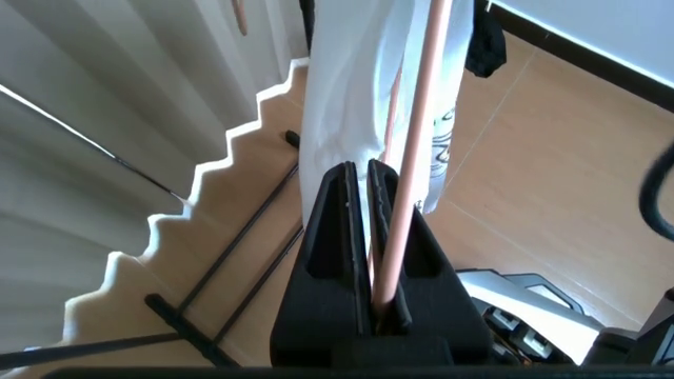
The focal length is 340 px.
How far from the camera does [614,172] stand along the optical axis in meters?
1.25

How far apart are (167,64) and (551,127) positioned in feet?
4.45

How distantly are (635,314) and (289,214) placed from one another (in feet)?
3.90

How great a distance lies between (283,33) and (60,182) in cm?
75.6

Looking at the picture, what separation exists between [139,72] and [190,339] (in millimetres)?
809

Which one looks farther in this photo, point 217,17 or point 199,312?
point 199,312

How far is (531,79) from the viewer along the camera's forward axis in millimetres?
1408

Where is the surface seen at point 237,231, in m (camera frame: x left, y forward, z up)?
(0.339, 1.216, -0.147)

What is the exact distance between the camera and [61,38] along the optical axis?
62.1 centimetres

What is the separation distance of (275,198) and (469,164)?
74.1cm

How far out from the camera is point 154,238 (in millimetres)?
1214

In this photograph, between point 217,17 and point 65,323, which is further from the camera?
point 65,323

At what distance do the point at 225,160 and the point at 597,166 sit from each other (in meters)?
1.40

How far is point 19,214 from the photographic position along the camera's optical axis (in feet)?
2.44

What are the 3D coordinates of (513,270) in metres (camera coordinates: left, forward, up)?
(-0.619, 1.162, -0.275)

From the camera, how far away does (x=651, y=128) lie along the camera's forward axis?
130.3 centimetres

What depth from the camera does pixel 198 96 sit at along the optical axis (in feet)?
3.23

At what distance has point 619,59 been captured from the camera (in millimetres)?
1309

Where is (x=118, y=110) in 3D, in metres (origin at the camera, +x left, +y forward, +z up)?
(0.508, 0.806, 0.190)

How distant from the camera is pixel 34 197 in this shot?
75.3 centimetres
